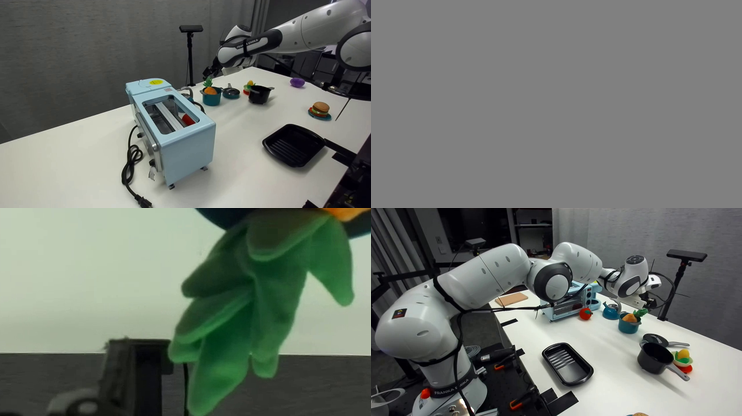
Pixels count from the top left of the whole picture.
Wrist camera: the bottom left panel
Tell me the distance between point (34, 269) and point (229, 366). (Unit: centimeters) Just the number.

19.2

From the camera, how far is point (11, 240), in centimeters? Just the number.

29.5

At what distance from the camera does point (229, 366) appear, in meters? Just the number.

0.173

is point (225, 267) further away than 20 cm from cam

No.

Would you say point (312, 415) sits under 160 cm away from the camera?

Yes.

